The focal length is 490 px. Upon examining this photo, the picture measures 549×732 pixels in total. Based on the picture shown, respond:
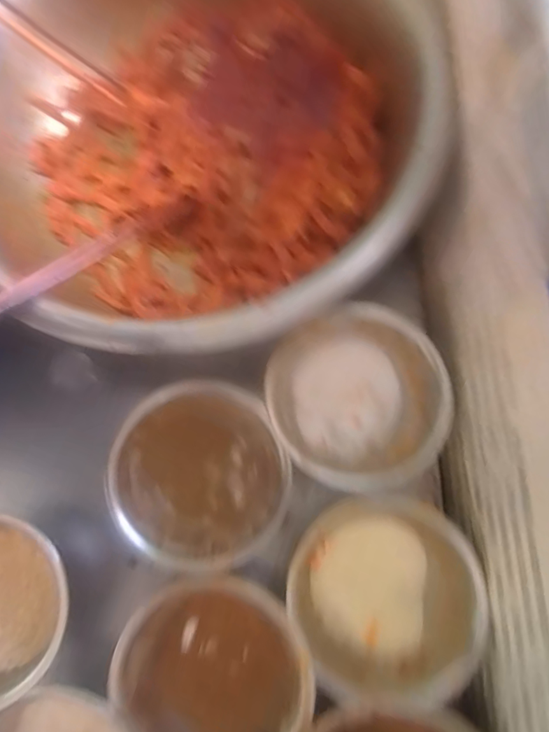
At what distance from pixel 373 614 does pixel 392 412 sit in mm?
220

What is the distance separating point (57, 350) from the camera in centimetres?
57.0

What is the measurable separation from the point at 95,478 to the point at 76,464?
0.037 m

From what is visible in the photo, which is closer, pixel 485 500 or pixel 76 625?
pixel 485 500

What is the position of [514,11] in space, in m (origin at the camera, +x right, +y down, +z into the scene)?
(0.181, -0.268, 0.388)

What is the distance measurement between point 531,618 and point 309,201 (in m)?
0.463

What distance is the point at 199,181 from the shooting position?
0.591 meters

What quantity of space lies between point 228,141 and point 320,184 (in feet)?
0.410

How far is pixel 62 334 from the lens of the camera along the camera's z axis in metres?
0.453

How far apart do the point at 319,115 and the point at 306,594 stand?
0.548 m

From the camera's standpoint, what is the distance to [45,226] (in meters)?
0.643

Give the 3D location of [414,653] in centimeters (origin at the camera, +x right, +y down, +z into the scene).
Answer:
(14.3, 29.4, 48.9)

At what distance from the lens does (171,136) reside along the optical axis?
0.602 m

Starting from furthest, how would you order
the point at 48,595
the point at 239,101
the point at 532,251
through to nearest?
1. the point at 239,101
2. the point at 48,595
3. the point at 532,251

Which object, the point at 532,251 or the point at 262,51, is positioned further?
the point at 262,51

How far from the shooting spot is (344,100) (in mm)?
607

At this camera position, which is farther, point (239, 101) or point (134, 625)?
point (239, 101)

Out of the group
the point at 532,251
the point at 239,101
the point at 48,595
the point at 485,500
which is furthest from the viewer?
the point at 239,101

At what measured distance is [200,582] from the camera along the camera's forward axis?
46.0cm

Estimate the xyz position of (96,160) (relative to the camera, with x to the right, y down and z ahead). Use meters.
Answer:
(-0.248, -0.285, 0.680)

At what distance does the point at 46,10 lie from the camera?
62.5 centimetres

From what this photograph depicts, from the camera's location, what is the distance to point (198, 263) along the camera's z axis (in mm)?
633

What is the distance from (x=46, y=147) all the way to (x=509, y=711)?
0.828 metres
